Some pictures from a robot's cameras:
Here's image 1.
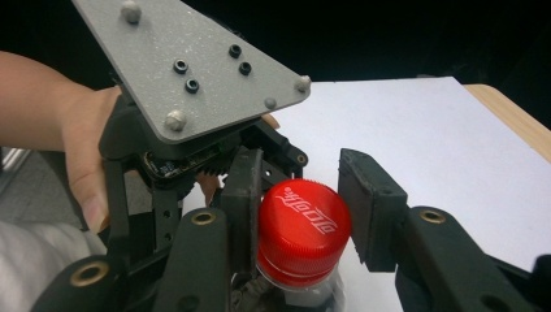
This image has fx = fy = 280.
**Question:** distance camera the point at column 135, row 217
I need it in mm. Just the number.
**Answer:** 121

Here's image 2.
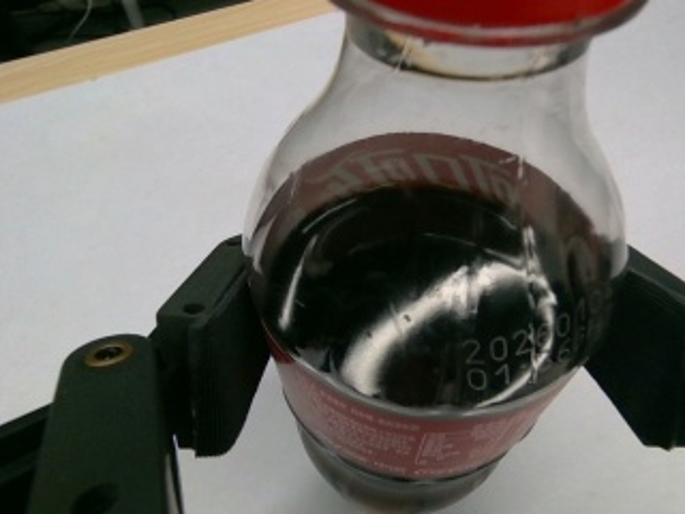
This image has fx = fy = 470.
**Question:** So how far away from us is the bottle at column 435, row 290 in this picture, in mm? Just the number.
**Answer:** 66

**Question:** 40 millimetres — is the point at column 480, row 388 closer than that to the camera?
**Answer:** Nope.

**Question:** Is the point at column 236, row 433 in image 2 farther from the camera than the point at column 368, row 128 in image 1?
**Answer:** Nope.

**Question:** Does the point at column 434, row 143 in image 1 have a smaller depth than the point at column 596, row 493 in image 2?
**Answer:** Nope.

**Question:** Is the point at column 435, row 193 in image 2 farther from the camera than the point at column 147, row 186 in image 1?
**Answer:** Nope.

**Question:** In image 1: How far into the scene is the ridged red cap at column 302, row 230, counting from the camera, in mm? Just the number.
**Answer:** 94

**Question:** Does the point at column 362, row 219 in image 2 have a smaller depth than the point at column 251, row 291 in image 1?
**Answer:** Yep.

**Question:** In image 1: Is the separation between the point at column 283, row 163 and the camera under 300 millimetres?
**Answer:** Yep.

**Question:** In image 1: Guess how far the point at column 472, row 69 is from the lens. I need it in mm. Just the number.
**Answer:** 1360

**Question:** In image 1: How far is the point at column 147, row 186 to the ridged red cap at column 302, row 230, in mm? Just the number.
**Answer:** 74

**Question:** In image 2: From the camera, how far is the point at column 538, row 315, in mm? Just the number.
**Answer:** 66

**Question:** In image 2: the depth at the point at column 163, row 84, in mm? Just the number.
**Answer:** 343

